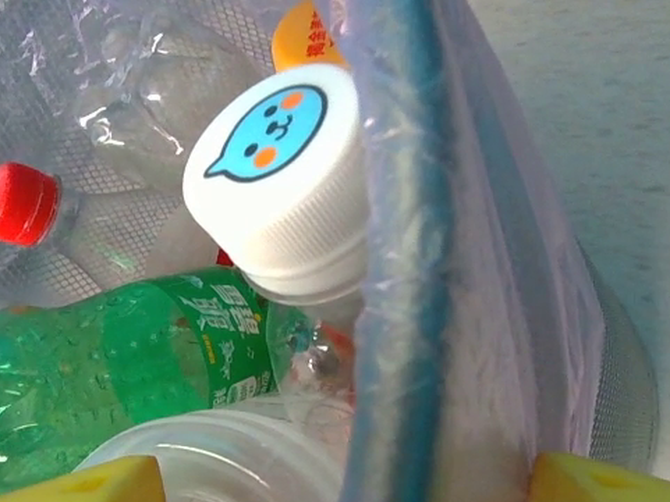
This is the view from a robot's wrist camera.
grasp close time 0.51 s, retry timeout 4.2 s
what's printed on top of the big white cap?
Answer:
It has a light blue speech-bubble face with orange cheeks.
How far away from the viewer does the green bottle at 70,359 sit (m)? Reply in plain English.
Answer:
That's 0.147m.
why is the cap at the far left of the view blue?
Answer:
it's not blue, it's red
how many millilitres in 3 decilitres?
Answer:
3 decilitres is 300 millilitres.
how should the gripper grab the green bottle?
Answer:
gently, so the thin plastic doesn't crush
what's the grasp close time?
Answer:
The grasp close time is 0.51 s.
